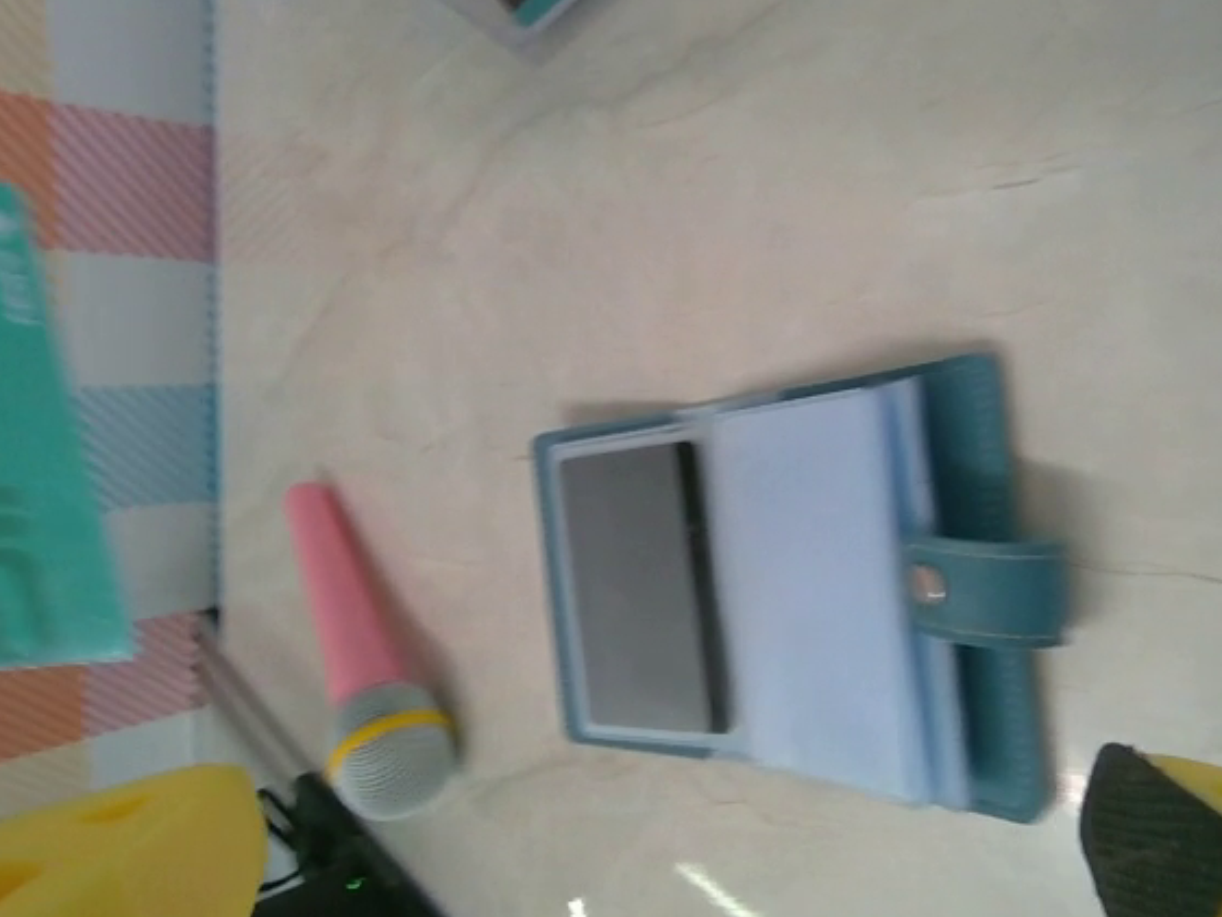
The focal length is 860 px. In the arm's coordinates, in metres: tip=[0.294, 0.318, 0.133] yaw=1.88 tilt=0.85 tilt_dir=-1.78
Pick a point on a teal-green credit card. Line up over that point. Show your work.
Teal-green credit card: pixel (51, 608)
Where the gripper would land: (1052, 626)
Error right in the picture ≈ -0.124 m
Error up in the picture ≈ 0.009 m
Picture right, in the arm's axes = (cos(yaw), sin(yaw)) = (cos(1.88), sin(1.88)) = (-0.304, 0.953)
Picture up, in the arm's axes = (-sin(yaw), cos(yaw)) = (-0.953, -0.304)
Move = error right · picture right + error up · picture up = -0.124 · (-0.304, 0.953) + 0.009 · (-0.953, -0.304) = (0.029, -0.121) m
Goal = tip + move = (0.294, 0.318) + (0.029, -0.121) = (0.323, 0.197) m
Length of the move = √(0.029² + (-0.121)²) = 0.124 m
Lined up to begin with (within 0.02 m)? 0.124 ≥ 0.02, so no
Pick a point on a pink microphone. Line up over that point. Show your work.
Pink microphone: pixel (395, 750)
Where the gripper would land: (1052, 626)
Error right in the picture ≈ -0.253 m
Error up in the picture ≈ -0.091 m
Picture right, in the arm's axes = (cos(yaw), sin(yaw)) = (cos(1.88), sin(1.88)) = (-0.304, 0.953)
Picture up, in the arm's axes = (-sin(yaw), cos(yaw)) = (-0.953, -0.304)
Move = error right · picture right + error up · picture up = -0.253 · (-0.304, 0.953) + (-0.091) · (-0.953, -0.304) = (0.164, -0.213) m
Goal = tip + move = (0.294, 0.318) + (0.164, -0.213) = (0.458, 0.105) m
Length of the move = √(0.164² + (-0.213)²) = 0.269 m
Lined up to begin with (within 0.02 m)? 0.269 ≥ 0.02, so no
